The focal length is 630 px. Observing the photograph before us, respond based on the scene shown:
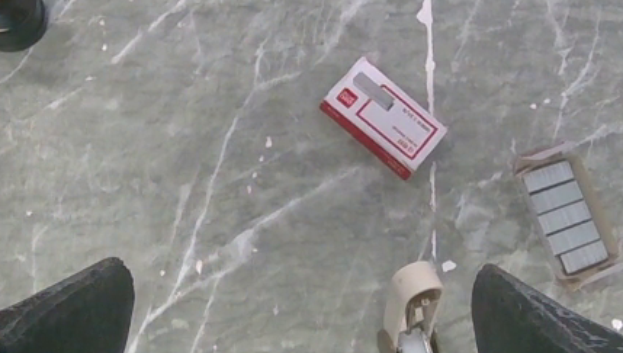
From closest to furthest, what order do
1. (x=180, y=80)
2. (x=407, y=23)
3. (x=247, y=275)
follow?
(x=247, y=275)
(x=180, y=80)
(x=407, y=23)

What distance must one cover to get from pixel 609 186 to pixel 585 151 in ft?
0.09

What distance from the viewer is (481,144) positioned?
0.39 m

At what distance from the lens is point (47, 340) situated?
0.10 meters

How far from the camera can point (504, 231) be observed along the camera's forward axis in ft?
1.25

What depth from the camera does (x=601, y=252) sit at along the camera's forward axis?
379 mm

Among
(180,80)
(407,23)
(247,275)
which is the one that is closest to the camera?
(247,275)

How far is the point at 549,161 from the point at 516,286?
0.29m

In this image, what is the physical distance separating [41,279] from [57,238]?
0.91 inches

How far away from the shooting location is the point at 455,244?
0.37 meters

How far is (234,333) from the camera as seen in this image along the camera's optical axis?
342 millimetres

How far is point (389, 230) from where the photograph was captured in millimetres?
370

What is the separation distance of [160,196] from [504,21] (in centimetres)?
25.1

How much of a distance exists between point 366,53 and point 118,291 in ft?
0.95

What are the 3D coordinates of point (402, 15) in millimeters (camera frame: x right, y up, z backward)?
(59, 104, -408)

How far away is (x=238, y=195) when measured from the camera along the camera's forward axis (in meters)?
0.36

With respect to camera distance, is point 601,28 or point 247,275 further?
point 601,28

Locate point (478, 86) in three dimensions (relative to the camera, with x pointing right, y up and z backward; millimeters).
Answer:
(107, 58, -403)

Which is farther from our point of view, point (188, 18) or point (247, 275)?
point (188, 18)

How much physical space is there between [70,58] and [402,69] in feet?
0.66

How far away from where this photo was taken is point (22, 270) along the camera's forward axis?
0.34m

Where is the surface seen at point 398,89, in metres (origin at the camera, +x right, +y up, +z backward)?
(0.052, 0.052, -0.377)

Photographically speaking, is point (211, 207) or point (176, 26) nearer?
point (211, 207)
